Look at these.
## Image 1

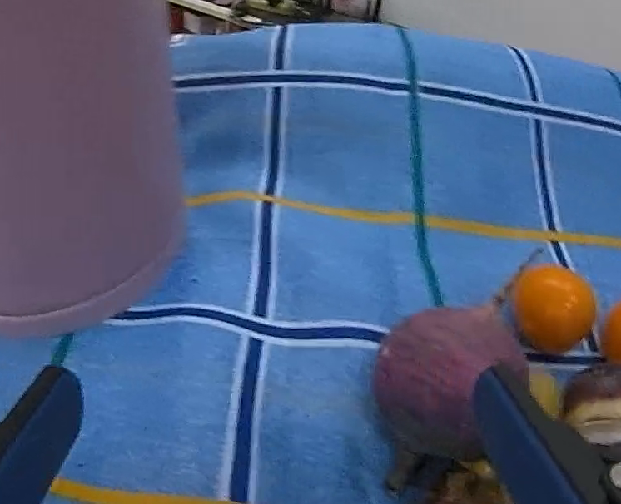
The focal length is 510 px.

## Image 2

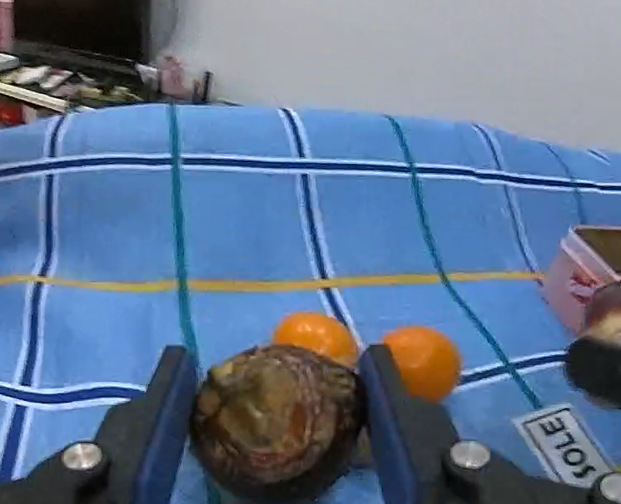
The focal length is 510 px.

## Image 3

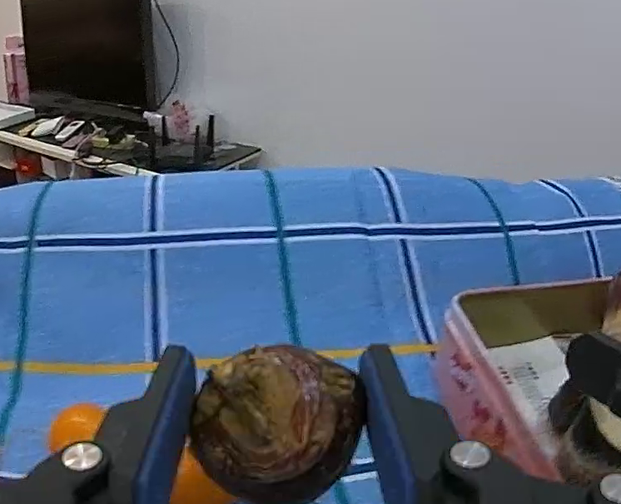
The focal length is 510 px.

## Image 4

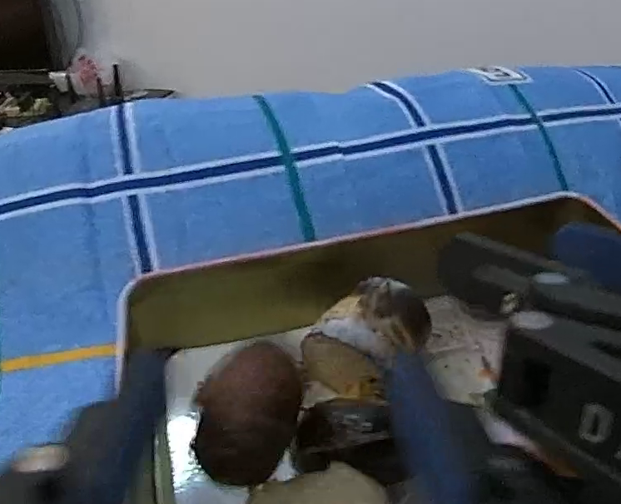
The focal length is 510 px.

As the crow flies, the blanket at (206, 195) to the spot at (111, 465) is 0.179 m.
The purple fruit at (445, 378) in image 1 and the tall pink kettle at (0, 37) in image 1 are 0.161 m apart.
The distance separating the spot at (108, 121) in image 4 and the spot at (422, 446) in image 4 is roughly 0.231 m.
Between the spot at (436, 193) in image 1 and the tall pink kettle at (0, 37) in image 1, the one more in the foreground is the tall pink kettle at (0, 37) in image 1.
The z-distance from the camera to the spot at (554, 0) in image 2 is 1.104 m.
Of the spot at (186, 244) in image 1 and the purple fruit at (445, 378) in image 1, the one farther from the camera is the spot at (186, 244) in image 1.
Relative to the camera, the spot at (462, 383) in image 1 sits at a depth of 0.136 m.
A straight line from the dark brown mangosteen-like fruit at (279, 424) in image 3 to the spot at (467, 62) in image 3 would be 1.303 m long.
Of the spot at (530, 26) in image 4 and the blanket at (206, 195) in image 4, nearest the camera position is the blanket at (206, 195) in image 4.
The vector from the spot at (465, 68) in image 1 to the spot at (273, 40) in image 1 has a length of 0.118 m.
